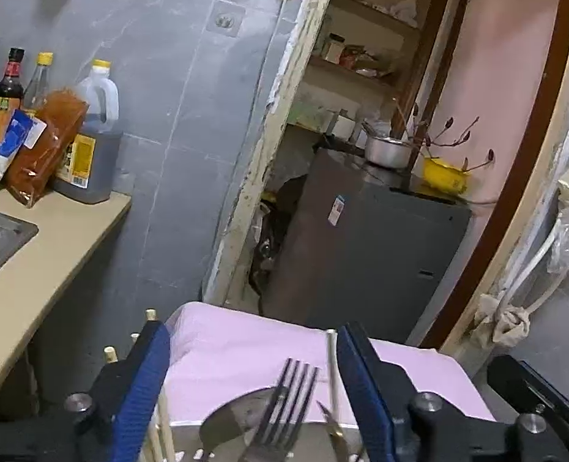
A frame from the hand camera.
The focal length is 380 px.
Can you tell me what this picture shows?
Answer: It shows a homely kitchen seen past black gripper parts, with a counter of bottles on the left, a pale pink surface in front and a dark fridge beyond a worn door frame.
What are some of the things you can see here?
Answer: Bottles, packets, a fridge, pots, shelves, chopsticks, a pink-topped table
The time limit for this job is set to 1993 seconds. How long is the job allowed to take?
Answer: The job is allowed to take 1993 seconds.
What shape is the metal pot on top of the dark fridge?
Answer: It is round, like a short cylinder.
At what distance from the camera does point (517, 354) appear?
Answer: 0.88 m.
